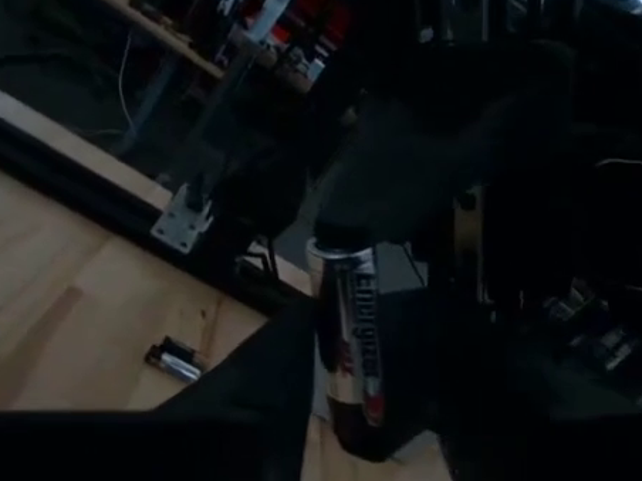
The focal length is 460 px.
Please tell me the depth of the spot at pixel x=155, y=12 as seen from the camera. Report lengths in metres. Estimated at 2.63 metres.
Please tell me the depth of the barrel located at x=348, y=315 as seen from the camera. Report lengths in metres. Estimated at 0.09 metres.
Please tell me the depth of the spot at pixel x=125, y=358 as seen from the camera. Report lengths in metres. Estimated at 0.39 metres.
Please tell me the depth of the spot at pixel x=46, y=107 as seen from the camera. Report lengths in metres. Estimated at 2.51 metres.
